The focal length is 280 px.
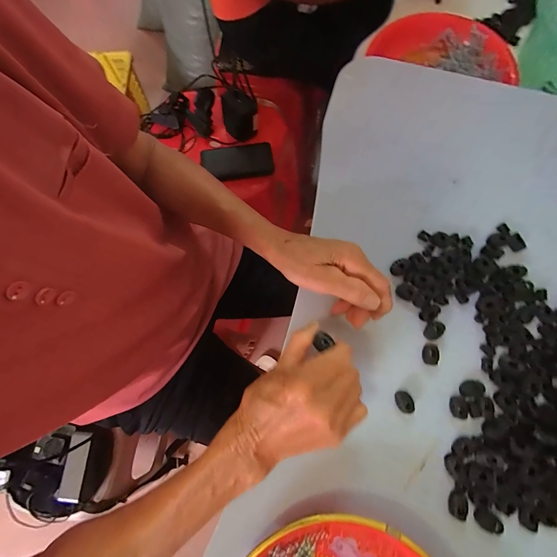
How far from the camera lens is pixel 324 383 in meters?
0.215

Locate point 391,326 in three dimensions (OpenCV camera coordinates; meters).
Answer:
(0.123, 0.052, 0.310)

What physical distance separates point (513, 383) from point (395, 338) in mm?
118

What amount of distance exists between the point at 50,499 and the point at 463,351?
0.853m

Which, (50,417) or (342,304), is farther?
(342,304)

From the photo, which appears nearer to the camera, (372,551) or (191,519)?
(191,519)

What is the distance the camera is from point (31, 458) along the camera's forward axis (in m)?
0.614

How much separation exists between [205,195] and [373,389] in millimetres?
279

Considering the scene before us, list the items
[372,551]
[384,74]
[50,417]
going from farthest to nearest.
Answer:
[384,74]
[372,551]
[50,417]

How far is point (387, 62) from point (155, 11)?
1.489m

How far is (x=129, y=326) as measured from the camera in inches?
11.15

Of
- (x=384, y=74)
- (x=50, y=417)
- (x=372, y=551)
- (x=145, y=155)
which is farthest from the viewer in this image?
(x=384, y=74)

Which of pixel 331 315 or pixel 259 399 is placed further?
pixel 331 315

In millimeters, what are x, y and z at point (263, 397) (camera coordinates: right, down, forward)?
(-13, 97, 233)

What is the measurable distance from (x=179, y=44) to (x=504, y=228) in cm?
140.1

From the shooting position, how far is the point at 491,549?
255 millimetres

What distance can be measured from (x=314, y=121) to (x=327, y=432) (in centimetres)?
109.4

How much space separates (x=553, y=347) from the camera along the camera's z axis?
0.295m

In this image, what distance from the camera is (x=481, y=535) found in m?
0.259

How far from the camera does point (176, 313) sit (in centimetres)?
36.2

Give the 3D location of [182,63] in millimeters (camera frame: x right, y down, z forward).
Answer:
(-415, -928, 1229)

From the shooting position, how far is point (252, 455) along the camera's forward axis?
231mm

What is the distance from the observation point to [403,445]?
285 mm
